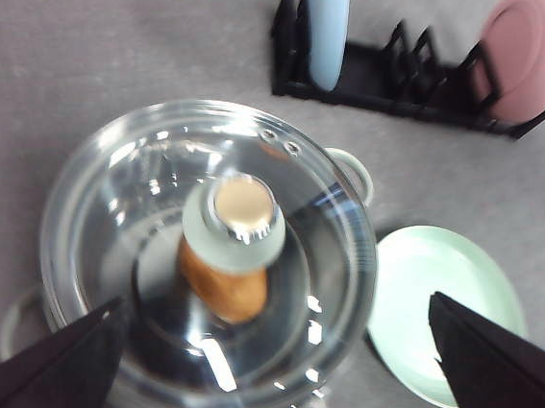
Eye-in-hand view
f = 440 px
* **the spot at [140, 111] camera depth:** 34.4 cm.
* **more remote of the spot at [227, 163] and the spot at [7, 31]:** The spot at [7, 31].
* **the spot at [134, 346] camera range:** 36.7 cm.
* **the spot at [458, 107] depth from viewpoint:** 66.9 cm.
